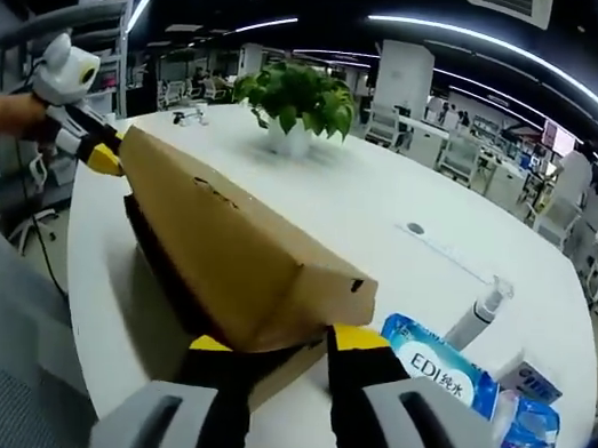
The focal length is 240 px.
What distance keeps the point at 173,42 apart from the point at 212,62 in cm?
130.4

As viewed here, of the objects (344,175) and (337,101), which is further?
(344,175)

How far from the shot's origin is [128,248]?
304mm

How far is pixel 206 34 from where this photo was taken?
15.194ft

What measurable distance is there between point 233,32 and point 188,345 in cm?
730.9

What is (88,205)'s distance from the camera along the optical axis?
1.217ft

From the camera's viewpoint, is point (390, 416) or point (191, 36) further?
point (191, 36)

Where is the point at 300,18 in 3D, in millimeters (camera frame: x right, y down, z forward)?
(86, -4703, 4033)

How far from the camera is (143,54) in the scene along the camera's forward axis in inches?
157.34

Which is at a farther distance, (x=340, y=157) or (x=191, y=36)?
(x=191, y=36)

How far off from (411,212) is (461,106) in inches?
233.93

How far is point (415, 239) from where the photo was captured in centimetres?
44.2

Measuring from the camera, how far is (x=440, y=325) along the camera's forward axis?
27.2 cm

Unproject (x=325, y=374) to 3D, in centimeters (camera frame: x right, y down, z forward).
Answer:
(2.8, 15.3, 21.0)

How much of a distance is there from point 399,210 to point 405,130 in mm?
2959

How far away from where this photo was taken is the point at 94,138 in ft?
0.61

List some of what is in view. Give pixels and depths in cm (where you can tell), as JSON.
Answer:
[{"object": "slim bottle", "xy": [477, 311], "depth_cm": 19.1}, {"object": "lid", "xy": [231, 242]}, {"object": "blue wipes pack", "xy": [437, 368], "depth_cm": 18.2}]

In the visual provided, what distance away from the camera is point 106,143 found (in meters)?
0.22
